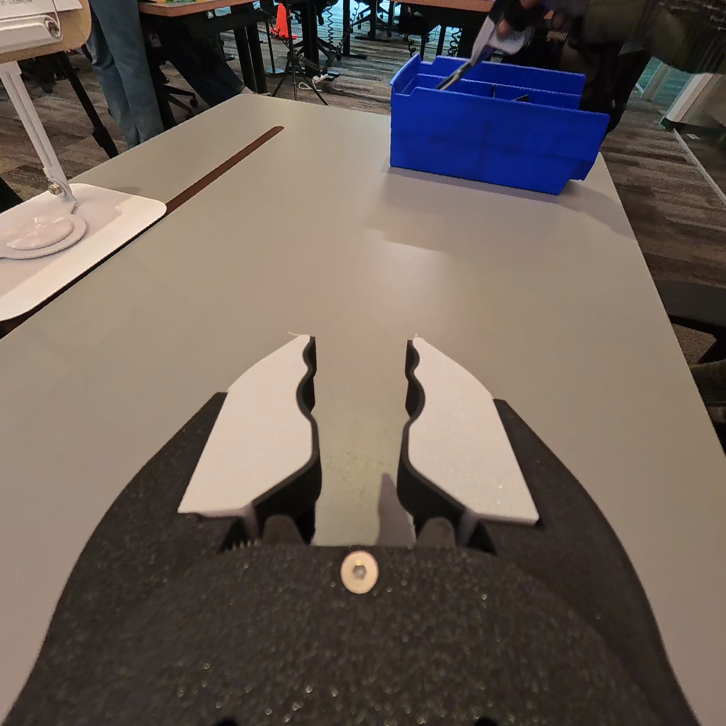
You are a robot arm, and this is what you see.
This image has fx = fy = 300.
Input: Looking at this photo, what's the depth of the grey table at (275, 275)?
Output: 0.324 metres.
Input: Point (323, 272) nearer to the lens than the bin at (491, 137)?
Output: Yes.
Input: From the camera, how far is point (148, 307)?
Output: 0.289 metres.
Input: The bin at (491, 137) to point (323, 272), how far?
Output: 0.321 metres.
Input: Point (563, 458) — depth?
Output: 0.221 metres.
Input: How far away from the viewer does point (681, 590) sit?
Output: 0.177 metres.
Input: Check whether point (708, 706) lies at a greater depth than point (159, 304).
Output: No.
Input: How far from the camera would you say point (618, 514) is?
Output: 0.200 metres.
